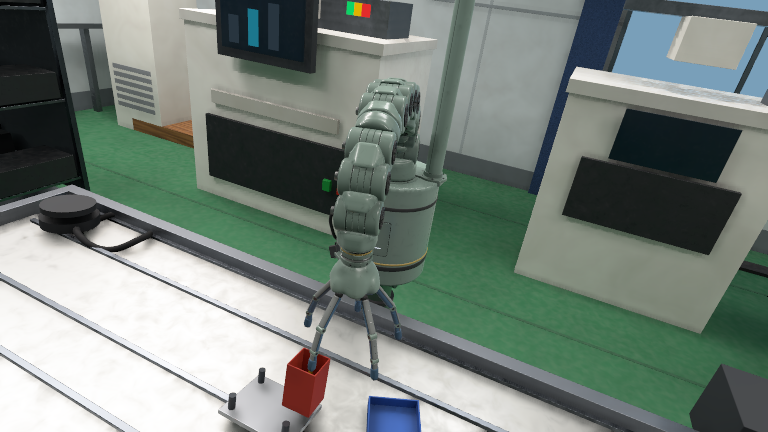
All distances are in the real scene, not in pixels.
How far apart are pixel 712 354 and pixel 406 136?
102.62 inches

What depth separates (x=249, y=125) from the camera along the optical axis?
126.86 inches

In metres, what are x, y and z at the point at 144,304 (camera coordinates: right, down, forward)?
(-0.690, 0.255, 1.246)

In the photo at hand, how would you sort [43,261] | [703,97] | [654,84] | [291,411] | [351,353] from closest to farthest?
[291,411] → [351,353] → [43,261] → [703,97] → [654,84]

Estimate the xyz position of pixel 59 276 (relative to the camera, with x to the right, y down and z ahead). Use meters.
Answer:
(-0.983, 0.183, 1.309)

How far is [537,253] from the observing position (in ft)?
9.940

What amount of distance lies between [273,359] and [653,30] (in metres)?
4.154

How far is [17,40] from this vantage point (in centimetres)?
286.6

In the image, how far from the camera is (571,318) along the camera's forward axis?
9.034 ft

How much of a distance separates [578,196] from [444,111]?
72.96 inches

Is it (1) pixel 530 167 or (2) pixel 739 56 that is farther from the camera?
(1) pixel 530 167

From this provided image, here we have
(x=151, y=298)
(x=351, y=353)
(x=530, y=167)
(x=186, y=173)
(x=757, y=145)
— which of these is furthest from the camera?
(x=530, y=167)

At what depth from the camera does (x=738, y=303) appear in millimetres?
3158

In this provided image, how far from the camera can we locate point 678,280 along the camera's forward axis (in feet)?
8.887

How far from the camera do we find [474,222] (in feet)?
12.544

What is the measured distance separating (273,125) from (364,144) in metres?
2.620

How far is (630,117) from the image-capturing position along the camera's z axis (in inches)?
96.18

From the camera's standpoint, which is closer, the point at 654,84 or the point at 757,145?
the point at 757,145

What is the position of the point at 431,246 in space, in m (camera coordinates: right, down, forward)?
(0.368, 0.237, 3.353)

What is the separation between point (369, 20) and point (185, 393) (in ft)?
8.392

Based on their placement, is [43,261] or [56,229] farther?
[56,229]

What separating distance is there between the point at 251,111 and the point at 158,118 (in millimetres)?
2087

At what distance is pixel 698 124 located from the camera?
2324 mm
